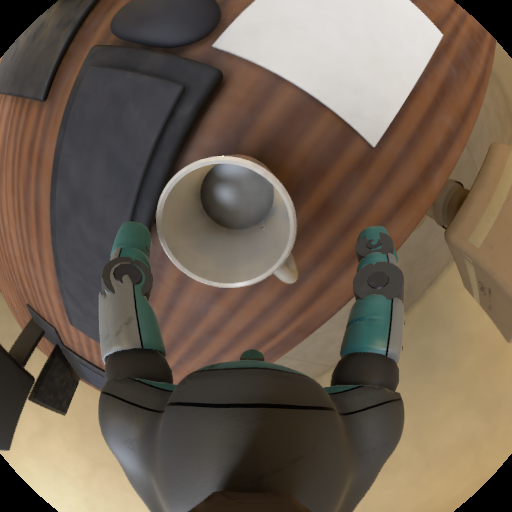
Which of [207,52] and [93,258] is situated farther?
[93,258]

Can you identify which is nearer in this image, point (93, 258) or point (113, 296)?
point (113, 296)

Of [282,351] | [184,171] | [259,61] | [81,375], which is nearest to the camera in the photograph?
[184,171]

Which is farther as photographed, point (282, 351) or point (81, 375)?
point (81, 375)

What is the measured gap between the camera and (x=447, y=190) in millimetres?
365

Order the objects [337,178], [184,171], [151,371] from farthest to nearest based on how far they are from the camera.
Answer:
[337,178], [184,171], [151,371]

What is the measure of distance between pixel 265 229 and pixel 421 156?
0.735 feet

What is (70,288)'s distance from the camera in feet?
0.773

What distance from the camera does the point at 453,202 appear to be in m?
0.345

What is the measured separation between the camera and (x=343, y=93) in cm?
13.2

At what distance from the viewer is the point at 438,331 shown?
40.01 inches

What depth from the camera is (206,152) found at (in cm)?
17.2

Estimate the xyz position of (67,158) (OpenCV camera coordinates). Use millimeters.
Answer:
(-221, -114, 130)

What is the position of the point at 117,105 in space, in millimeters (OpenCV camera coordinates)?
(-132, -144, 112)

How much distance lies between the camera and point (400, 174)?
0.175m

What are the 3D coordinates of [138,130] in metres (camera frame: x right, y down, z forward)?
(-0.108, -0.115, 0.130)

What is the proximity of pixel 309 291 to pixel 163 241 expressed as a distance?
210 mm

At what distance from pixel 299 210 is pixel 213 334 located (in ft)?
0.827

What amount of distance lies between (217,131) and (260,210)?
9.3cm

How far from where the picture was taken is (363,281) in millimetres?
72

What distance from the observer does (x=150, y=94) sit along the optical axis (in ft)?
0.368

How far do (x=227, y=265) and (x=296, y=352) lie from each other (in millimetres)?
1801

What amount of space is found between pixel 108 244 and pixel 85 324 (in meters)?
0.271
